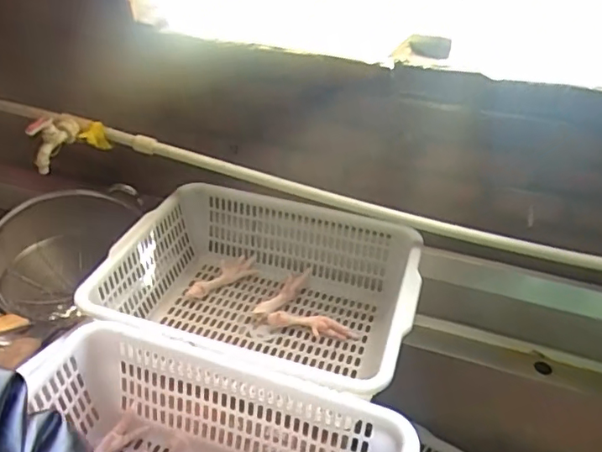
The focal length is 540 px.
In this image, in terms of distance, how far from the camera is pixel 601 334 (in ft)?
3.221

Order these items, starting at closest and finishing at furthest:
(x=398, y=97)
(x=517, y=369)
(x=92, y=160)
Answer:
(x=398, y=97) → (x=517, y=369) → (x=92, y=160)

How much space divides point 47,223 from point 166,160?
0.940 ft

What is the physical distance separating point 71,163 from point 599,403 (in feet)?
3.977

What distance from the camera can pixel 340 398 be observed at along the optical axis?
27.60 inches

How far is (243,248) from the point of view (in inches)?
45.32

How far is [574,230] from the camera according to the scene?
0.893 meters

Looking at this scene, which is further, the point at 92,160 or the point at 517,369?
the point at 92,160

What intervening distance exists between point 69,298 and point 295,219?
47.0 cm

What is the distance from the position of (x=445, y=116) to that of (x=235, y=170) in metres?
0.397

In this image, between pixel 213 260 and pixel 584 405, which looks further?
pixel 213 260

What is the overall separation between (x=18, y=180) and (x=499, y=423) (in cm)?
122.8

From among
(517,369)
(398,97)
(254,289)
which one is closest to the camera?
(398,97)

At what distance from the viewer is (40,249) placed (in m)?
1.123

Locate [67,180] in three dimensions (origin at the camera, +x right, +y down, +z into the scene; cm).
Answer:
(-56.2, -11.0, 130.4)

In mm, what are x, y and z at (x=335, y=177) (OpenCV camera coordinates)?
(70, -98, 1101)

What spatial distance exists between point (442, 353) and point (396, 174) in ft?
1.141

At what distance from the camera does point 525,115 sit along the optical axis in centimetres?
85.3

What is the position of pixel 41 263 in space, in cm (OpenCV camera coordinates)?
(-54.4, 7.8, 113.5)

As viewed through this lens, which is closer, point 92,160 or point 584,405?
point 584,405

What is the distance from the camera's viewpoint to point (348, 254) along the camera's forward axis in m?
1.065

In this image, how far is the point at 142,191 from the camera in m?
1.202

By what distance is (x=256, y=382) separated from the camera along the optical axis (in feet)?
2.351
